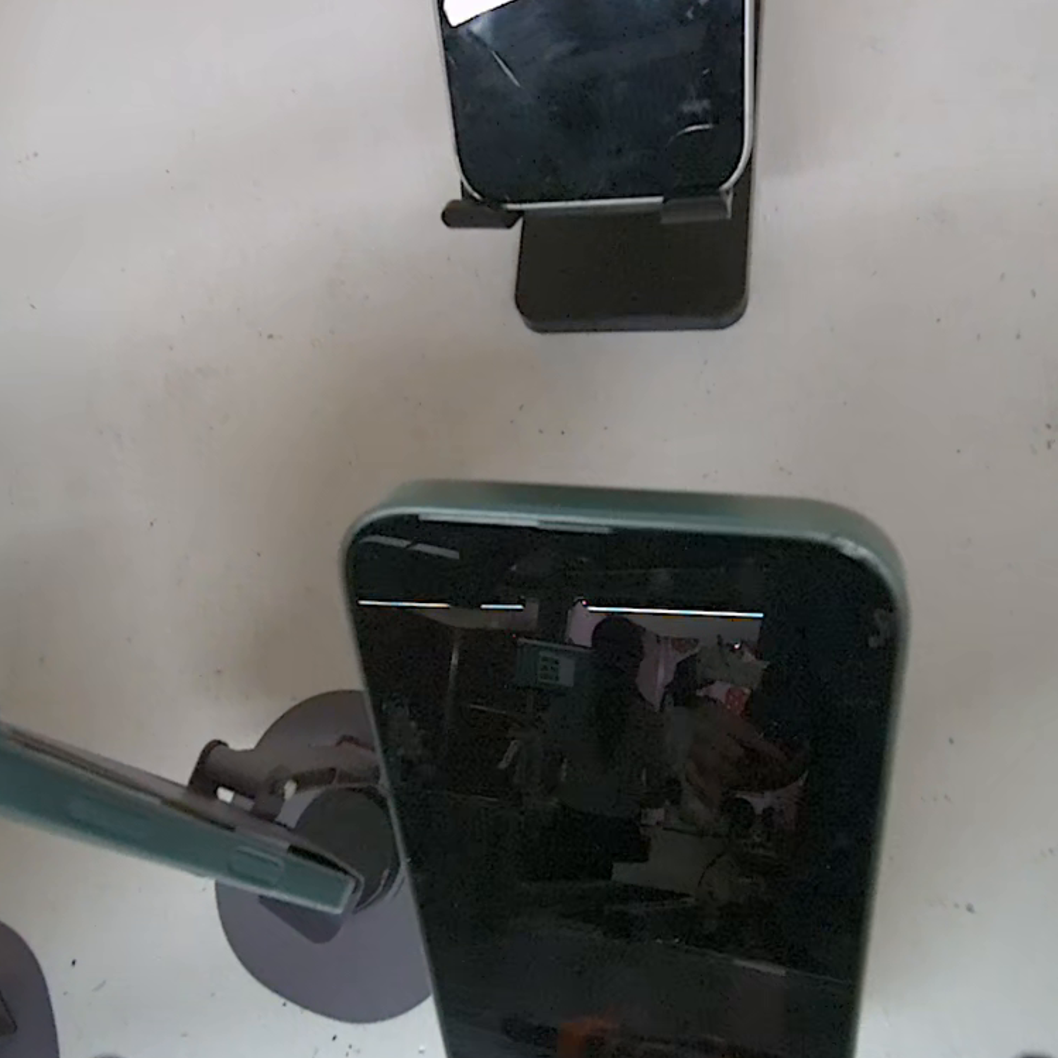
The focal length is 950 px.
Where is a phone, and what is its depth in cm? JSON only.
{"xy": [627, 660], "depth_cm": 12.7}
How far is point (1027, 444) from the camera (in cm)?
26.1
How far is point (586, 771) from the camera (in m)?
0.14
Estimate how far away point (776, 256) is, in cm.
29.1
